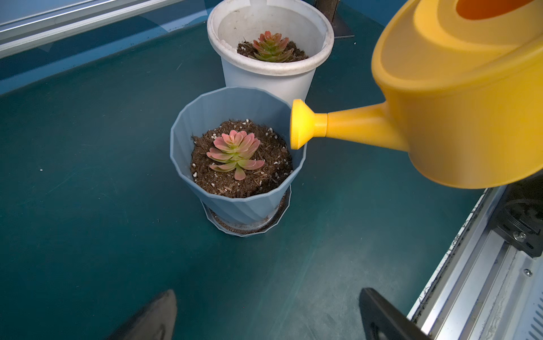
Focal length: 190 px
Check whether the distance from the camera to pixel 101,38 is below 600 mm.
yes
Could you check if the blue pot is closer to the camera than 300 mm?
yes
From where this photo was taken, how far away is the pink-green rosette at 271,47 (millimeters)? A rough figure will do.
269 mm
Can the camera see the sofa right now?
no
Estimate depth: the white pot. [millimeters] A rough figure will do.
225 mm
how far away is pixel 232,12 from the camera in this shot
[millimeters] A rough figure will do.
270 mm
